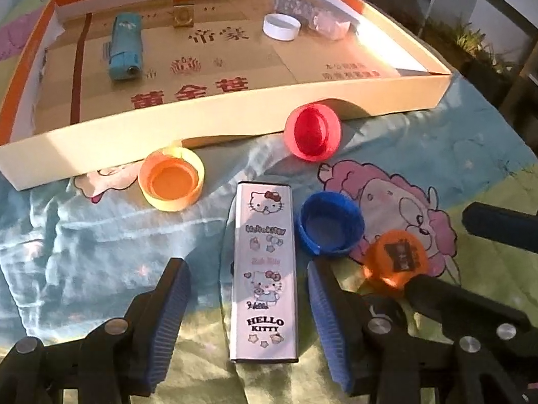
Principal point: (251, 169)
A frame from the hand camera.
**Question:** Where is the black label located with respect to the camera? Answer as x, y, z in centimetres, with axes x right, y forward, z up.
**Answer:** (6.3, 12.3, -3.1)

